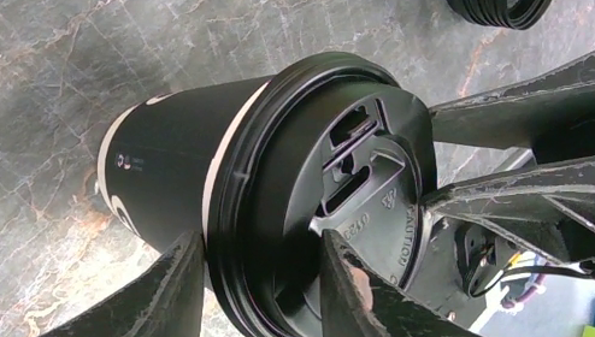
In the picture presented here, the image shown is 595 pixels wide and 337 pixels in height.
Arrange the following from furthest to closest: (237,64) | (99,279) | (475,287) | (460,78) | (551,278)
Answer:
(551,278) → (475,287) → (460,78) → (237,64) → (99,279)

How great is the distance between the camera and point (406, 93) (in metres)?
0.155

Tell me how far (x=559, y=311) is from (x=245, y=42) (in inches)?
21.81

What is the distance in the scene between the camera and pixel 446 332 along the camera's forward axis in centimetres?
7.8

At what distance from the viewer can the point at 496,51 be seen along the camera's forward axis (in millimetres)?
446

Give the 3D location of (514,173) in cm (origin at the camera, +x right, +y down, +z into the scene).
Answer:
(6.9, 0.2, 17.0)

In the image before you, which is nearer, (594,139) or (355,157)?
(355,157)

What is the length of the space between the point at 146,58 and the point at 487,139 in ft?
0.473

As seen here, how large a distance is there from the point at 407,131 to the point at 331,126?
0.037 m

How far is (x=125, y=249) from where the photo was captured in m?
0.230

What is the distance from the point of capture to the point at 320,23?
0.976ft

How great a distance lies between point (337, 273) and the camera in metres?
0.108

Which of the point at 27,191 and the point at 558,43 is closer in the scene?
the point at 27,191

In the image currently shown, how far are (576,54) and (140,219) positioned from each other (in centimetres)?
54.2

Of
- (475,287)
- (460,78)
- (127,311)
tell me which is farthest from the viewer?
(475,287)

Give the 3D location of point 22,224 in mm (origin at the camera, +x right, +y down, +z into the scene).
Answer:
(-108, 22, 197)

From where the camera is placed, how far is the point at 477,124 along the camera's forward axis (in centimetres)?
18.5

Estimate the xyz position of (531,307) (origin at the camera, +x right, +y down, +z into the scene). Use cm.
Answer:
(25.1, 15.0, 57.0)

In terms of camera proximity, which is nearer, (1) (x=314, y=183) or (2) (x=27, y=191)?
(1) (x=314, y=183)

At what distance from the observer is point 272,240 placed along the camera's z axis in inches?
5.08

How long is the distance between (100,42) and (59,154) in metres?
0.049

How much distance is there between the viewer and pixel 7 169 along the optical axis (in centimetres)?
19.1

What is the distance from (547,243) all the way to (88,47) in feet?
0.636
